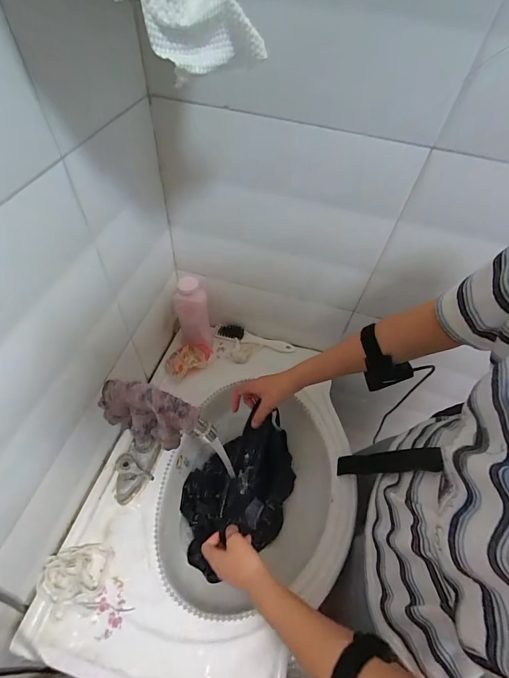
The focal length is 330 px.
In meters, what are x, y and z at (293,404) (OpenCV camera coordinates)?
(0.085, 0.143, 0.719)

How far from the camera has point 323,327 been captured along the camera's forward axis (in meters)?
0.706

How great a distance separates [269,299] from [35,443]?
1.534 ft

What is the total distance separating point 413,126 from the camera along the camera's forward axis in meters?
0.382

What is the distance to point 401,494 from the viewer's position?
42.6 cm

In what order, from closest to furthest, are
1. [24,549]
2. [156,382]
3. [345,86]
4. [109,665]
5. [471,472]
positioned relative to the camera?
1. [471,472]
2. [345,86]
3. [109,665]
4. [24,549]
5. [156,382]

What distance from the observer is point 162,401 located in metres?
0.398

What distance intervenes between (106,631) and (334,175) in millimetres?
703

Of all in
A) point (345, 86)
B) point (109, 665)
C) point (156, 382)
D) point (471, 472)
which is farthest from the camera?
point (156, 382)

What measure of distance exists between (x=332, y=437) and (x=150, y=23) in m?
0.634

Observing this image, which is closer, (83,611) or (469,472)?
(469,472)

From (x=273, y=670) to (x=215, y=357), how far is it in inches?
20.91

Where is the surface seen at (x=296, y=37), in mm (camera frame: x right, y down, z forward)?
(39, -283, 311)

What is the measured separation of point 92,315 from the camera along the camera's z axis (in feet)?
1.512

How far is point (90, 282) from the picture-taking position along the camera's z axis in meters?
0.440

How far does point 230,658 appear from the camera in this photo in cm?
45.0

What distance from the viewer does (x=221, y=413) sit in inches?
28.48

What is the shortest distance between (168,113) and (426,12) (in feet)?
1.024

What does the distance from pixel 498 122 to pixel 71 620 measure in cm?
82.4

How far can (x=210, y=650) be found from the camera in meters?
0.454

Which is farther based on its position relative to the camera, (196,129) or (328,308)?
(328,308)

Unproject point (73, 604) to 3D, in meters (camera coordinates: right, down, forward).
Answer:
(-0.257, 0.377, 0.470)

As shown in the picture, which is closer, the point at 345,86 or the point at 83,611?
the point at 345,86
